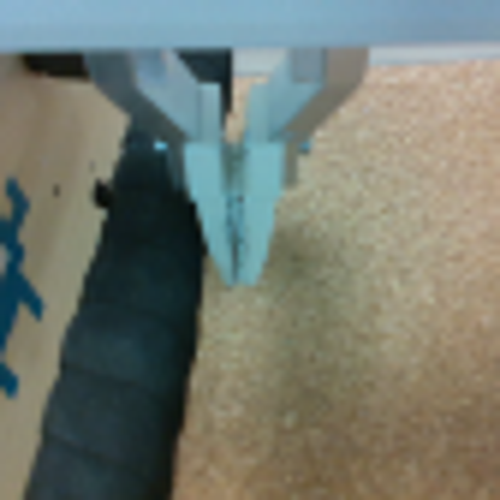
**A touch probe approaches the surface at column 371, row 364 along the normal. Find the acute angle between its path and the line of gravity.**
about 0°

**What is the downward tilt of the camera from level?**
about 53°

